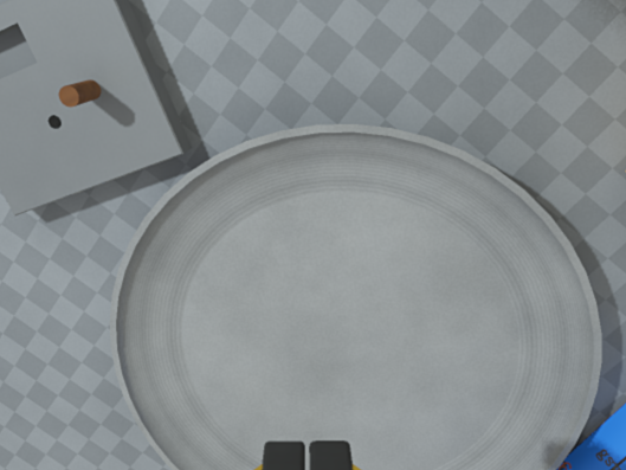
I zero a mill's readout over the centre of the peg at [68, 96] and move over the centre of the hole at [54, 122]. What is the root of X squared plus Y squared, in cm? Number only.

2

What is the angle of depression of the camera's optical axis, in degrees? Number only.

68

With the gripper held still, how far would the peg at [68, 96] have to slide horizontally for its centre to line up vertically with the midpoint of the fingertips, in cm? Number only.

10

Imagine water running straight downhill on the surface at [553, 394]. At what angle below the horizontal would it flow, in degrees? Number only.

21

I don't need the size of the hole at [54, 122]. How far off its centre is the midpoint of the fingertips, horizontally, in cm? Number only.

11

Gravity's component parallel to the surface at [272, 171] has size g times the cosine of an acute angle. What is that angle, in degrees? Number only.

70

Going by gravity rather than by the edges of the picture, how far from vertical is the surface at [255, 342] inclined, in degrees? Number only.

90

